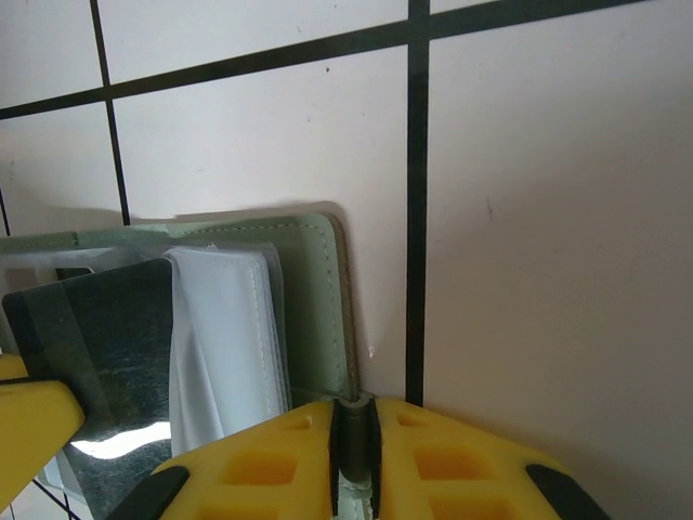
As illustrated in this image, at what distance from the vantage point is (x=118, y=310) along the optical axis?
11.1 cm

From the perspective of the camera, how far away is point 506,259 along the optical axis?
71 mm

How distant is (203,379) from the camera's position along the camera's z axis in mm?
108

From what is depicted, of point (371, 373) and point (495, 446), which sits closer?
point (495, 446)

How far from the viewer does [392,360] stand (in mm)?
89

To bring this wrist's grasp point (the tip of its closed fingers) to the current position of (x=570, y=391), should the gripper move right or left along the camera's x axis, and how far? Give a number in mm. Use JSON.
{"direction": "right", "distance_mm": 35}

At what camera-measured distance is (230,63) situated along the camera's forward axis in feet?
0.316

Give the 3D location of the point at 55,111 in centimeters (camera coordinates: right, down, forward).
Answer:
(-9.9, -5.2, 14.4)

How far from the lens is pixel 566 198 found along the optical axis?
2.53 inches

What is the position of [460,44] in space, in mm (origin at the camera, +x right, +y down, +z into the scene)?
(18, -35, 68)

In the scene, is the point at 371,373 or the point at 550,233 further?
the point at 371,373

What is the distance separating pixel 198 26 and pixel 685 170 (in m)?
0.100

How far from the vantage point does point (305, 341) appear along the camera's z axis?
0.096 m

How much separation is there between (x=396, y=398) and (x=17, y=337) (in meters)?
0.115

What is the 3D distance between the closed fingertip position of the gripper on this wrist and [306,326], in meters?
0.023

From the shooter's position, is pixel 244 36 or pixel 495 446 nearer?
pixel 495 446

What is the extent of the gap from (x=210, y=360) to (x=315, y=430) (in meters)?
0.039

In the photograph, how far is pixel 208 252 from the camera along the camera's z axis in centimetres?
9.5

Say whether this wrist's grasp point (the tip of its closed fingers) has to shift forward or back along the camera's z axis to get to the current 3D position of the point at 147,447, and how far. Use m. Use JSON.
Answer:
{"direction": "forward", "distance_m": 0.028}

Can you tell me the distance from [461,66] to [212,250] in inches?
2.48

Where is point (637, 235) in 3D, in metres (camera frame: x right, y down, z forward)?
(0.041, -0.004, 0.060)

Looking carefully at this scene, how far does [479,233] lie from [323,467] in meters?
0.046

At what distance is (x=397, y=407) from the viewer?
0.083 m

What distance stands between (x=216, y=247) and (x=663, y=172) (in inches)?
3.32

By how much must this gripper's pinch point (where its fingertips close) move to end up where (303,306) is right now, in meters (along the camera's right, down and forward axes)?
(-0.011, -0.025, 0.001)
